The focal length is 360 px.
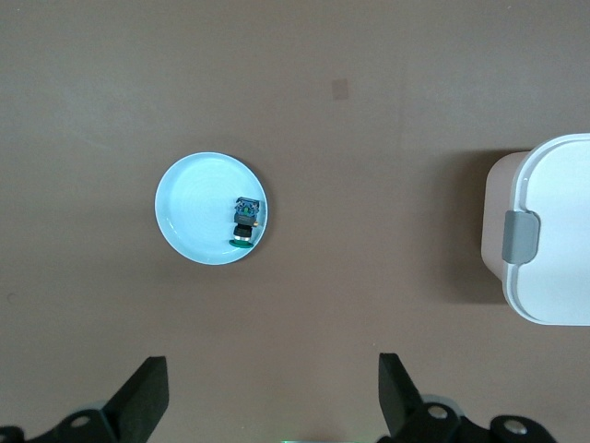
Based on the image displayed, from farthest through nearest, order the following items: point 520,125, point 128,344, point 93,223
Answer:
point 128,344
point 93,223
point 520,125

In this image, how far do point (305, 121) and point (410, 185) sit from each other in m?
0.195

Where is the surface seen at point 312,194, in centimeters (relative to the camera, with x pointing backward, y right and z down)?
(-58.1, 2.4, -5.0)

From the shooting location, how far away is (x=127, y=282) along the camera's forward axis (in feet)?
2.076

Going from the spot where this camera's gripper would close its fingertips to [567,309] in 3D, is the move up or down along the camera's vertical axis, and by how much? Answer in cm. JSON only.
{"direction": "down", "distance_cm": 4.2}

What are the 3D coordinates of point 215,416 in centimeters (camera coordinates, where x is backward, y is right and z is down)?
(-68.3, -15.9, 36.8)

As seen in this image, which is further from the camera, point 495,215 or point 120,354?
point 120,354

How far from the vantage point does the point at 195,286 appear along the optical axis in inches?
24.69

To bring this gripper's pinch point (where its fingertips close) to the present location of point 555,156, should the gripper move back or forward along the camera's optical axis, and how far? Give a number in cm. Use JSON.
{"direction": "forward", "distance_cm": 23.5}

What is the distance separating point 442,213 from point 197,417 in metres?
0.588

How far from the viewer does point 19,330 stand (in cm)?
66.6

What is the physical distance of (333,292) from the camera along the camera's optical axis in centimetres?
61.5

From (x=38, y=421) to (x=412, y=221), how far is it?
0.816 meters

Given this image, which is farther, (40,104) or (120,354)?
(120,354)

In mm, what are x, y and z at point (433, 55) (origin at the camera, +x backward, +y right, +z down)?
(-526, 201, -251)

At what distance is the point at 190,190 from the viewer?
1.931ft

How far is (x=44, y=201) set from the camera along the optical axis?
609 mm

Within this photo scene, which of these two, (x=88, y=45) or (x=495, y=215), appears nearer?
(x=495, y=215)

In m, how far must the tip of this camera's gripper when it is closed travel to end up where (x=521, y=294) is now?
0.395

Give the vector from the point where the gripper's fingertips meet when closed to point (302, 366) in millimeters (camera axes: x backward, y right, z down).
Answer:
(-485, 19, 195)

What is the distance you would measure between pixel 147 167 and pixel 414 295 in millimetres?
495

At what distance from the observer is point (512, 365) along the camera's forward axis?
62.6cm

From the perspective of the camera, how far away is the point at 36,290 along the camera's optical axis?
646 mm

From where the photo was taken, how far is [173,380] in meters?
0.670

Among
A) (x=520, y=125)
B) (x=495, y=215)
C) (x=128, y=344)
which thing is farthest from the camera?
(x=128, y=344)

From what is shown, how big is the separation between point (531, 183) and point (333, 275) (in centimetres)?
31.9

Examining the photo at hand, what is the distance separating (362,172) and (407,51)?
18.9cm
